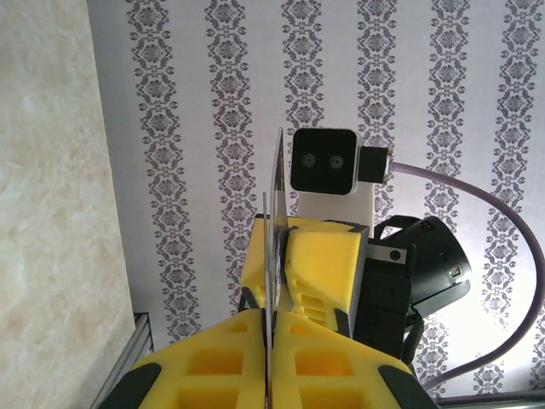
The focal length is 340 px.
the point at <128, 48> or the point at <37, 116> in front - The point at <37, 116>.
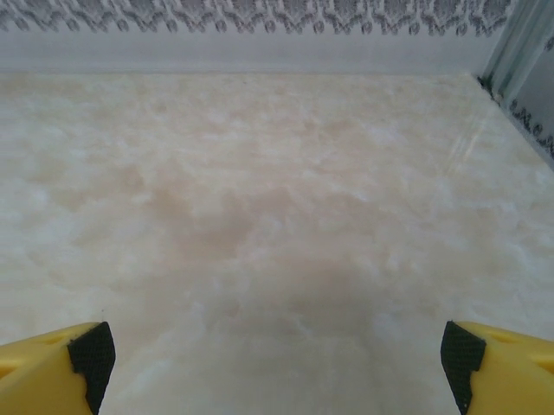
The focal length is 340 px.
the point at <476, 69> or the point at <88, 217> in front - The point at <88, 217>.
